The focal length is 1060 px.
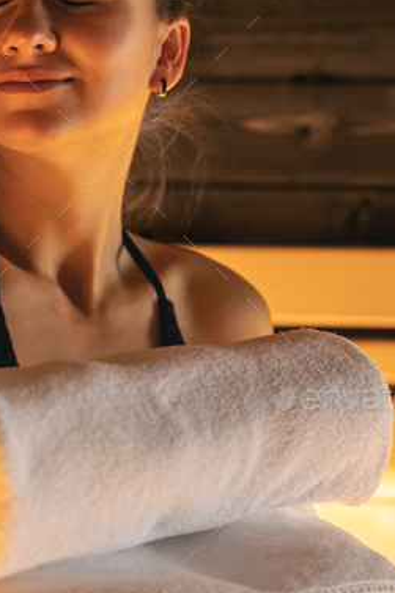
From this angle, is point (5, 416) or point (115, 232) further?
point (115, 232)

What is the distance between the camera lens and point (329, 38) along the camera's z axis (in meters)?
1.95

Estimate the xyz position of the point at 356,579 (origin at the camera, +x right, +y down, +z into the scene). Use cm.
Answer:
(10, 18, 67)

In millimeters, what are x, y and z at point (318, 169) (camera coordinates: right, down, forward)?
(217, -228, 1971)

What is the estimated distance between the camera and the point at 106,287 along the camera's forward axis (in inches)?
41.8

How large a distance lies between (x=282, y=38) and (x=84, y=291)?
1.06 m

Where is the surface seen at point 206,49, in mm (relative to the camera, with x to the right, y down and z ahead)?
(14, -438, 1939)

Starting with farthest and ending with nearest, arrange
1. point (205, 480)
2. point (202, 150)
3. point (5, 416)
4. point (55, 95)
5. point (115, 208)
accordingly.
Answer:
point (202, 150) > point (115, 208) > point (55, 95) > point (205, 480) > point (5, 416)

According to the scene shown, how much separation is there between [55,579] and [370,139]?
152cm

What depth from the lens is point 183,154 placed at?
6.35 feet

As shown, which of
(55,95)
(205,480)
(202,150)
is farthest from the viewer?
(202,150)

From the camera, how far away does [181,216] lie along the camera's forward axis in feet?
6.37

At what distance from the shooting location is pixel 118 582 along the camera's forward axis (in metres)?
0.58

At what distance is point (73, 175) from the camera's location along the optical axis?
96cm

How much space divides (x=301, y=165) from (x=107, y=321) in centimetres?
101

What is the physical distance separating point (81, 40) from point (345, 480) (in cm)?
42

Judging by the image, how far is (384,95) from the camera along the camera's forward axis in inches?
77.4

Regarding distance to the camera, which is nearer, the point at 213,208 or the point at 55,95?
the point at 55,95

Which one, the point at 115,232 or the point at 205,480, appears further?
the point at 115,232

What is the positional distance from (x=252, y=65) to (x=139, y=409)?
4.64ft

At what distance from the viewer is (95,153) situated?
0.95m

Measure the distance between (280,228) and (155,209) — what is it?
246 millimetres

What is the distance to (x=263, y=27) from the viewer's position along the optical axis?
1.95m
